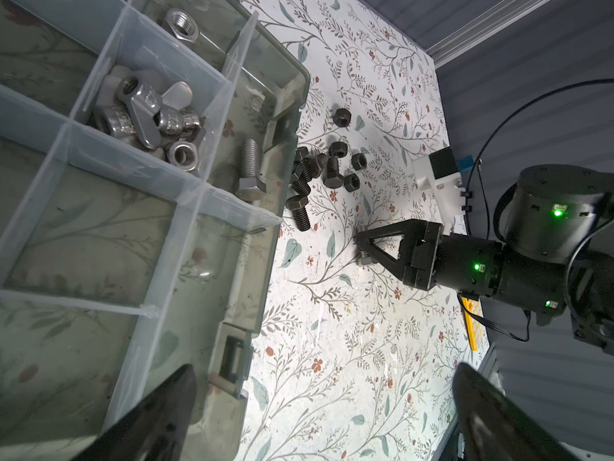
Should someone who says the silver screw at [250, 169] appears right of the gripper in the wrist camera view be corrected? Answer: yes
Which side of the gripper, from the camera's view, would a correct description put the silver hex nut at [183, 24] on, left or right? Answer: left
